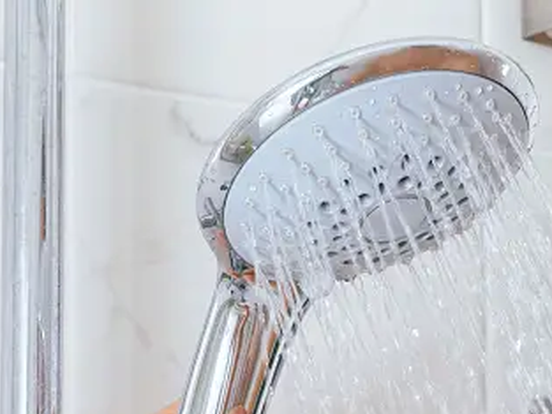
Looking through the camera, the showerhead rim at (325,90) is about 25.4 in away.
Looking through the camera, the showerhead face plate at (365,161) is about 26.0 in away.
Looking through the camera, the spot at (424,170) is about 26.5 in away.
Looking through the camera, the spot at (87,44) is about 32.6 in away.
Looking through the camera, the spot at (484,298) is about 36.4 in away.
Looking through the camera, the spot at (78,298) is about 32.1 in away.
